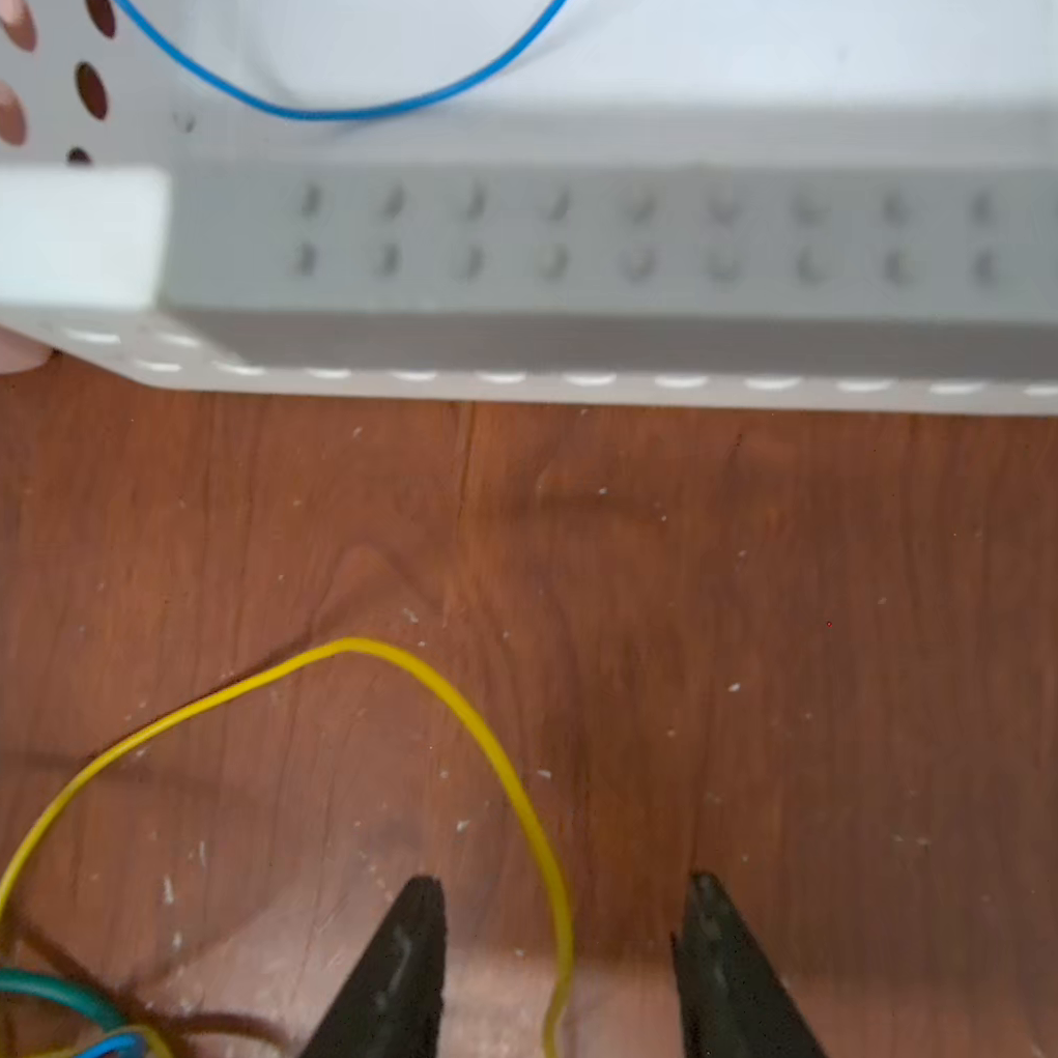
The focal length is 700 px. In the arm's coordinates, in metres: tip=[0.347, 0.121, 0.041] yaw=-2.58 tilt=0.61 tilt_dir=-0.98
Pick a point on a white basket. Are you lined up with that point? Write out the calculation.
White basket: pixel (865, 255)
Spot straight below the gripper: (573, 849)
Error right in the picture ≈ 0.023 m
Error up in the picture ≈ 0.063 m
Picture right, in the arm's axes = (cos(yaw), sin(yaw)) = (cos(-2.58), sin(-2.58)) = (-0.846, -0.533)
Picture up, in the arm's axes = (-sin(yaw), cos(yaw)) = (0.533, -0.846)
Move = error right × picture right + error up × picture up = 0.023 × (-0.846, -0.533) + 0.063 × (0.533, -0.846) = (0.014, -0.066) m
Target = tip + move = (0.347, 0.121) + (0.014, -0.066) = (0.361, 0.055) m
Distance to move = √(0.014² + (-0.066)²) = 0.067 m
Lined up (within 0.02 m)? 0.067 ≥ 0.02, so no
